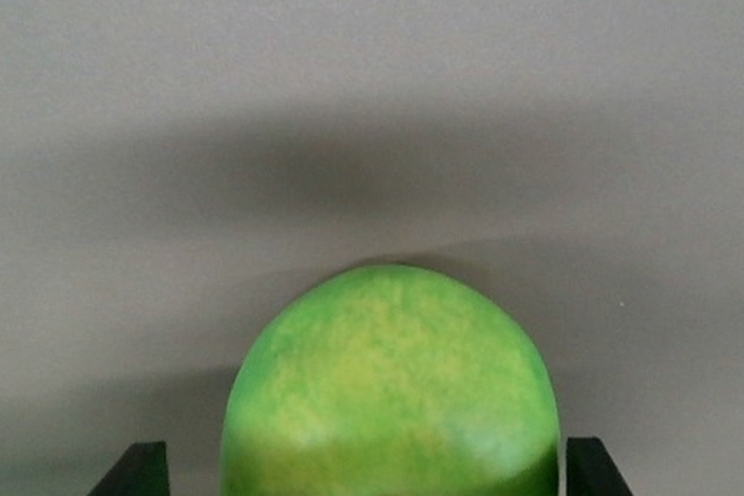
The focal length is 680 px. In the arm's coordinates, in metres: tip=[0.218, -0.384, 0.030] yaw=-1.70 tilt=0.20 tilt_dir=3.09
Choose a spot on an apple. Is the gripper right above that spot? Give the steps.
Apple: pixel (393, 458)
Going straight down, the gripper lands at: (368, 453)
Gap right in the image ≈ 0.006 m
Gap up in the image ≈ 0.021 m
Image right, in the arm's axes = (cos(yaw), sin(yaw)) = (cos(-1.70), sin(-1.70)) = (-0.129, -0.992)
Image up, in the arm's axes = (-sin(yaw), cos(yaw)) = (0.992, -0.129)
Move = gap right × image right + gap up × image up = 0.006 × (-0.129, -0.992) + 0.021 × (0.992, -0.129) = (0.020, -0.009) m
Target = tip + move = (0.218, -0.384) + (0.020, -0.009) = (0.238, -0.393) m
Distance to move = √(0.020² + (-0.009)²) = 0.022 m
Lined up (within 0.02 m)? 0.022 ≥ 0.02, so no
